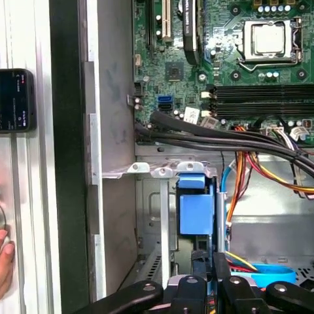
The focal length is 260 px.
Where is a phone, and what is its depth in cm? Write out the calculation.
Location: (7, 102)
Edges: (7, 69), (10, 132)
Size in pixels = √((10 - 7)² + (132 - 69)²) = 63 px
Actual size ≈ 7.9 cm
Depth = focal length · actual size / size in pixels = 260 · 7.9 / 63 = 32.6 cm
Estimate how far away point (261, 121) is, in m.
0.273
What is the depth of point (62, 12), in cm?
15.2
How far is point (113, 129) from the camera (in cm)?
25.5
